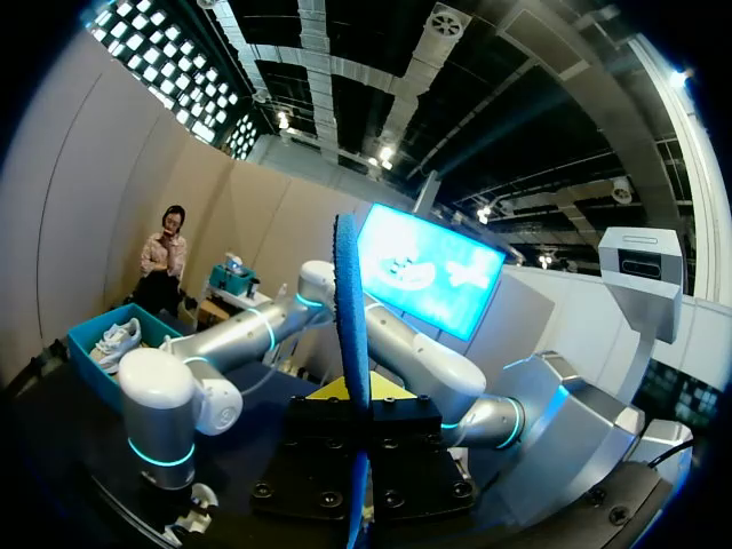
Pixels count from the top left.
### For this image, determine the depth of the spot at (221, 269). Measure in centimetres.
171.3 centimetres

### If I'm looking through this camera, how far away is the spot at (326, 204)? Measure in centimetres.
228.6 centimetres

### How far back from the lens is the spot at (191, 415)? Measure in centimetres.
18.8 centimetres

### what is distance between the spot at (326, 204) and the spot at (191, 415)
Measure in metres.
2.290 metres

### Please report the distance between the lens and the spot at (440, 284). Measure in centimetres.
158.3 centimetres

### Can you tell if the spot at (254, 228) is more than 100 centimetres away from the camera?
yep

